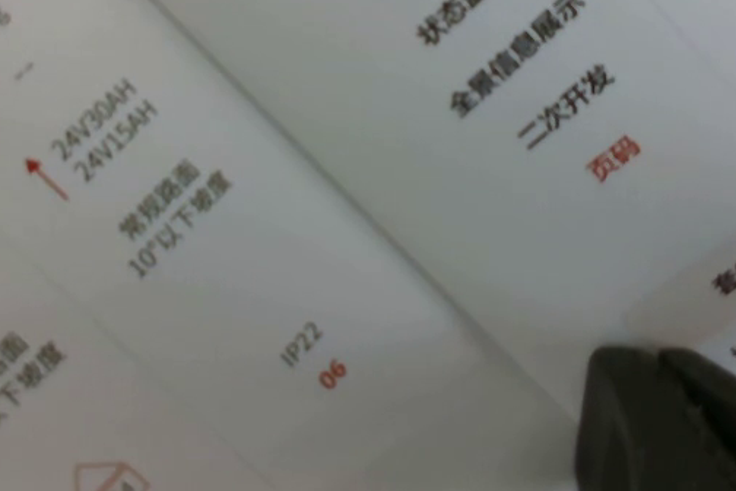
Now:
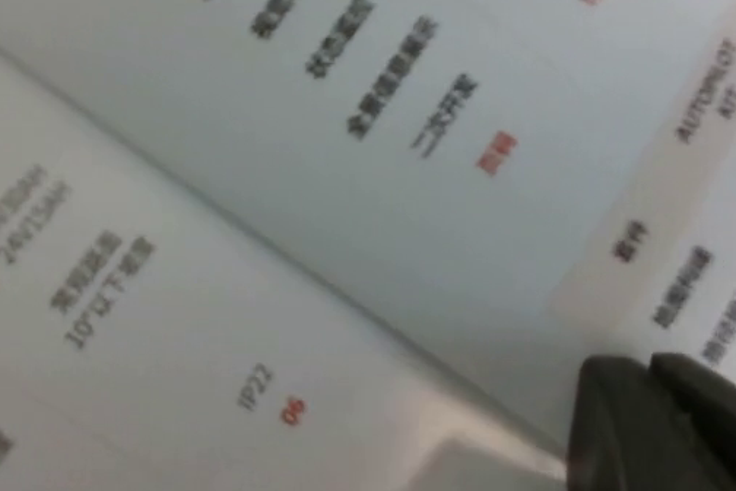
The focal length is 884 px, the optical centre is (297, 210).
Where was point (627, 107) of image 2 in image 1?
out of view
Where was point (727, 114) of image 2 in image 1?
out of view
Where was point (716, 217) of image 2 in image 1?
out of view
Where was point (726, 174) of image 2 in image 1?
out of view
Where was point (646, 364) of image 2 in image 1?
on the gripper
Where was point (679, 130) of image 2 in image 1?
out of view
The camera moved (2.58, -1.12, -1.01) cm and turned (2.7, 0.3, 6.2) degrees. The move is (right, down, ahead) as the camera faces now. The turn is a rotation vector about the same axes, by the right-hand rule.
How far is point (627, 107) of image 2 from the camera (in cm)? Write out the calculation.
Match in image 1: out of view, so can't triangulate
Depth ~ 11.3 cm
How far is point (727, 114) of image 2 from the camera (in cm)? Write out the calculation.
Match in image 1: out of view, so can't triangulate
Depth ~ 11.5 cm
